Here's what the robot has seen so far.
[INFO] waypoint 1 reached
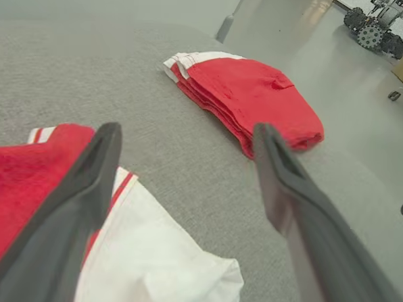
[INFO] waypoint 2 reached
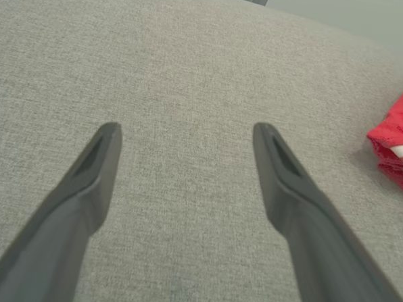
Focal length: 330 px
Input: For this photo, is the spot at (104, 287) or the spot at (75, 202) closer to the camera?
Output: spot at (75, 202)
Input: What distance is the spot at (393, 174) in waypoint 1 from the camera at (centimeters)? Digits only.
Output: 136
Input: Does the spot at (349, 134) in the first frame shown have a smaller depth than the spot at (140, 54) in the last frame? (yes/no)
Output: no
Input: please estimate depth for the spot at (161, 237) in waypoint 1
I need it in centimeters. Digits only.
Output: 21
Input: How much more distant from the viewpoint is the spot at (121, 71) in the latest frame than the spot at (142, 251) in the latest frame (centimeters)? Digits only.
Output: 7
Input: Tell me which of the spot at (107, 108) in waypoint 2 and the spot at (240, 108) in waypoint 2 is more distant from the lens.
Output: spot at (240, 108) in waypoint 2
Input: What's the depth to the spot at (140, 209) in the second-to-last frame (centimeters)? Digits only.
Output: 21
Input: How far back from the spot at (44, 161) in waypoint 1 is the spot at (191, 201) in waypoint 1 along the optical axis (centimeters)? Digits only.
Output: 5
